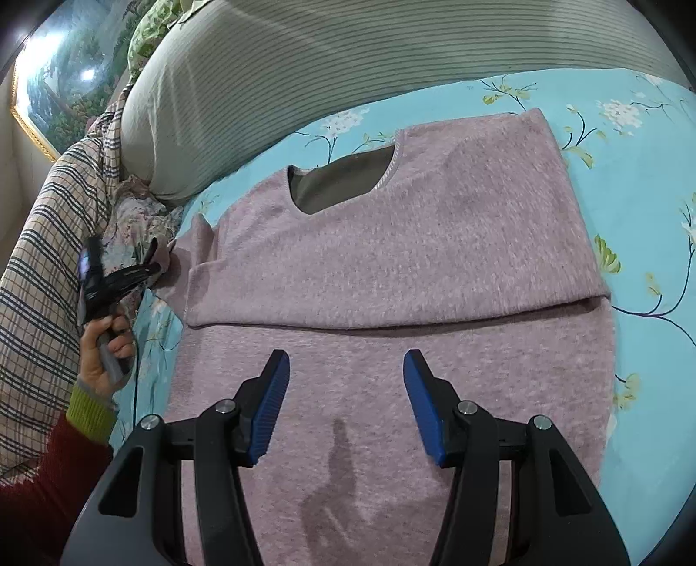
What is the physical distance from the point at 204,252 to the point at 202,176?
260 millimetres

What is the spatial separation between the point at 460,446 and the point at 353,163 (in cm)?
30.8

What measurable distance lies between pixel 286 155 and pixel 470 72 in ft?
1.04

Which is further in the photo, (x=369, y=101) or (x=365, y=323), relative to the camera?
(x=369, y=101)

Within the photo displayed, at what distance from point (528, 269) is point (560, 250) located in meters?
0.03

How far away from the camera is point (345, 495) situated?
0.449ft

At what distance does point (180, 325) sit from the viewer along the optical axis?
14.28 inches

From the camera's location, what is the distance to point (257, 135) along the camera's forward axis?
42.3cm

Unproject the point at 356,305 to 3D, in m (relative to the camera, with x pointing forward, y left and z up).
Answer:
(0.213, -0.008, -0.015)

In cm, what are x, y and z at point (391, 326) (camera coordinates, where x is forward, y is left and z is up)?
(19.3, -3.3, -2.9)

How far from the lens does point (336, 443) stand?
0.534ft

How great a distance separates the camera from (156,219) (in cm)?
57.2

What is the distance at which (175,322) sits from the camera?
37.7cm

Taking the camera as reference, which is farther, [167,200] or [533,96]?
[167,200]

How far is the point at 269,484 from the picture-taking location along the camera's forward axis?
0.521ft

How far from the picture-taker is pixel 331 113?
374 mm

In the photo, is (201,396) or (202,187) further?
(202,187)
